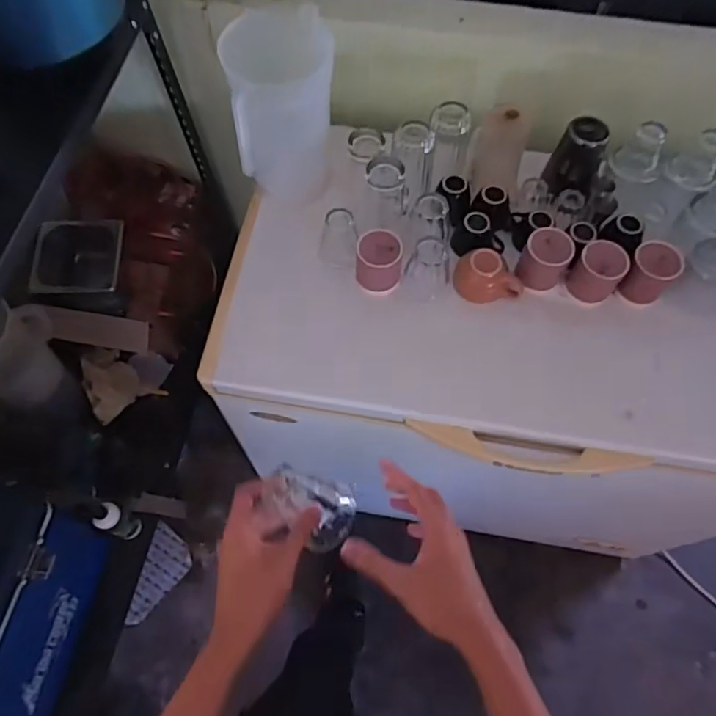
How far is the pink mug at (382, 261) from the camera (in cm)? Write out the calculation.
Edge pixels: (379, 228), (379, 293)
Actual span ≈ 9.8 cm
Span in pixels = 293 − 228 = 65 px
Focal length ≈ 560 px
Distance = focal length × actual span / span in pixels = 560 × 9.8 / 65 = 84.4 cm
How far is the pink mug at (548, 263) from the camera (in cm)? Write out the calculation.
Edge pixels: (560, 229), (530, 289)
Actual span ≈ 10.1 cm
Span in pixels = √((560 − 530)² + (289 − 229)²) = 67 px
Distance = focal length × actual span / span in pixels = 560 × 10.1 / 67 = 84.4 cm
